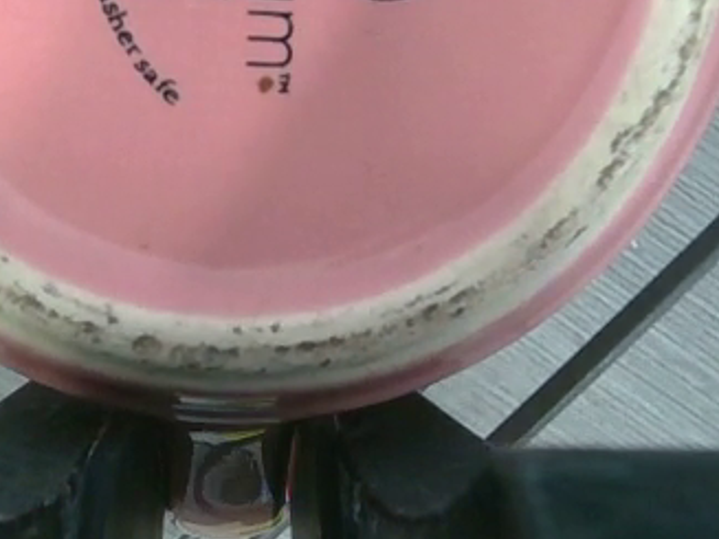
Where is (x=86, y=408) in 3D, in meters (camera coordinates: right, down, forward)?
(-0.026, 0.013, 0.090)

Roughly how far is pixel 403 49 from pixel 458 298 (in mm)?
20

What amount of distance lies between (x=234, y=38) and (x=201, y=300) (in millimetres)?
21

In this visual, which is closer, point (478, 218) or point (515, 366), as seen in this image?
point (478, 218)

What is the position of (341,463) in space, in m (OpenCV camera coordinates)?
(-0.002, 0.016, 0.081)

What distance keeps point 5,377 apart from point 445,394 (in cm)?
12.4

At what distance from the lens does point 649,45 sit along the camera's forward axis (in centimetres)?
7.4

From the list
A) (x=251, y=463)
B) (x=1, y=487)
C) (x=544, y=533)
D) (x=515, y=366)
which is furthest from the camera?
(x=515, y=366)

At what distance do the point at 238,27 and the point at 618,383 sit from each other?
0.222m

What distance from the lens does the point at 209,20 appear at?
0.071m

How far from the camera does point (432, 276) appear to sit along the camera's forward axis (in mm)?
76

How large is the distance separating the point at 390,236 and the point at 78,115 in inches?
1.03

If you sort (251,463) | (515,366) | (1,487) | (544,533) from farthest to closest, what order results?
(515,366)
(251,463)
(1,487)
(544,533)

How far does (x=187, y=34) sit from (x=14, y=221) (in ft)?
0.065

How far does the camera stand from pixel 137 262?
0.242ft

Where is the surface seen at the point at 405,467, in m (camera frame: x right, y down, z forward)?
(0.003, 0.016, 0.080)

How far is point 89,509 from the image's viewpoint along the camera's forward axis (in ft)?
0.216

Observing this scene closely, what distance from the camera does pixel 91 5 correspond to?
70 millimetres

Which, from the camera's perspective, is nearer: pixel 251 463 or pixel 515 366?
pixel 251 463

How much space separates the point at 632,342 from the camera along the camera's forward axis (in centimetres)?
27.2

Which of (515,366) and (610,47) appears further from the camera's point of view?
(515,366)

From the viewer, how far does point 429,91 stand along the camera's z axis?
74 millimetres

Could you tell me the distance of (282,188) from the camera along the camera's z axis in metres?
0.074
